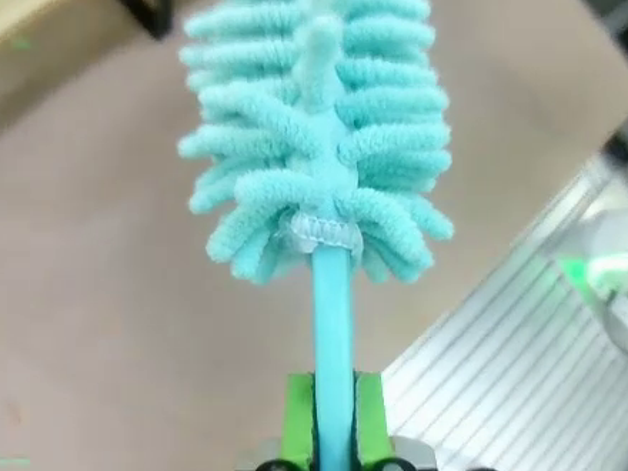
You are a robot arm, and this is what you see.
Which one is more in the foreground, pixel 390,110 or pixel 60,347?
a: pixel 60,347 b: pixel 390,110
b
Which object has the greater depth, pixel 129,317 or pixel 317,430?
a: pixel 317,430 b: pixel 129,317
b
Tell me how far into the scene pixel 213,283 sits, measured from the camera.
a: 10.0 inches b: 19.7 inches c: 5.1 inches d: 38.6 inches
b
Report the depth value at pixel 17,254.
a: 32.9 inches b: 18.0 inches
b
Does pixel 67,32 sit beyond the 42 inches mark from the camera?
a: Yes b: No
b
Length of the straight line joining pixel 317,430 and pixel 213,283?
a: 15.4 inches b: 28.6 inches
a
